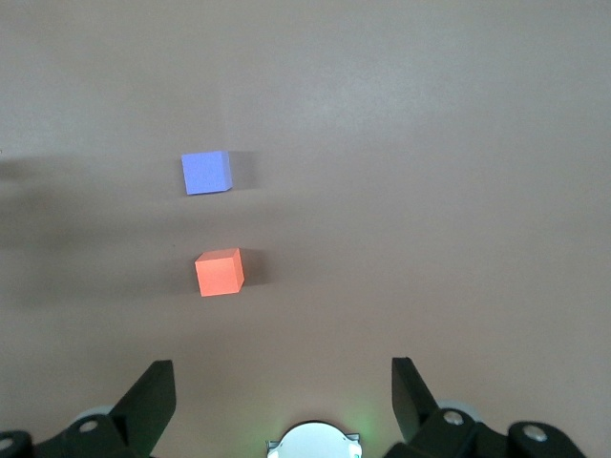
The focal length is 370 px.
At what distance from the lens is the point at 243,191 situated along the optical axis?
0.62 meters

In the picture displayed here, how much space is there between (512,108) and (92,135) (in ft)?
2.24

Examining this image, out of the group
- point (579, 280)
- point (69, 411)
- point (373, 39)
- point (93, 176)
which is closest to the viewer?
point (373, 39)

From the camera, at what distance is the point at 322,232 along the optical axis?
636 mm

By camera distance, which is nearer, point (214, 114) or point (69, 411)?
point (214, 114)

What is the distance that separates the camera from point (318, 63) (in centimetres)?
57.5

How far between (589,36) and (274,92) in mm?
499

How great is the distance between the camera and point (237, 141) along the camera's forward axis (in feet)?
1.97

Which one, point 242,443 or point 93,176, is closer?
point 93,176

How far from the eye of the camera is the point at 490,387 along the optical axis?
709 millimetres

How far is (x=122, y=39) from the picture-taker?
22.21 inches

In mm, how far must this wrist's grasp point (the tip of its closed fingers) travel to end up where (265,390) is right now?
596

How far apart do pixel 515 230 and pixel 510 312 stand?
155mm

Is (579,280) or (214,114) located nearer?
(214,114)

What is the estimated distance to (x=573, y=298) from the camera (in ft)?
2.19

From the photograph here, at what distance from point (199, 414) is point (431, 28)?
795mm

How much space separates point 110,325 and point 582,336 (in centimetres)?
87.6

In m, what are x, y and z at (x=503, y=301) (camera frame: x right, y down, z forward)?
(0.357, 0.129, 0.669)

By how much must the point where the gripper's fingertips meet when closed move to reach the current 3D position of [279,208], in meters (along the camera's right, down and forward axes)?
(-0.038, -0.097, 0.462)

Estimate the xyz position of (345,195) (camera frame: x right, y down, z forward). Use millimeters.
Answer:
(62, -60, 622)

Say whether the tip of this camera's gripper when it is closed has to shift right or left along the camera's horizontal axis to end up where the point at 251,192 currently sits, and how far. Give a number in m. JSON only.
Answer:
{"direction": "left", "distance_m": 0.083}

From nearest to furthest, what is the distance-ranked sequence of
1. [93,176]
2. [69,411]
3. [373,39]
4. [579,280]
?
[373,39]
[93,176]
[579,280]
[69,411]

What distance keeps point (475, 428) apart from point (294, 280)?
0.56 m

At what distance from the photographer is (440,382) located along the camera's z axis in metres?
0.70

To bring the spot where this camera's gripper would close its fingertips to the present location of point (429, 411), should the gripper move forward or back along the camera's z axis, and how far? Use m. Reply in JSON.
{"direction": "back", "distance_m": 0.051}

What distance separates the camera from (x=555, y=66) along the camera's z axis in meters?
0.58

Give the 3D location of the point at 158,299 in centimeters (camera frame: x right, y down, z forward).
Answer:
(-26.6, 12.3, 65.8)
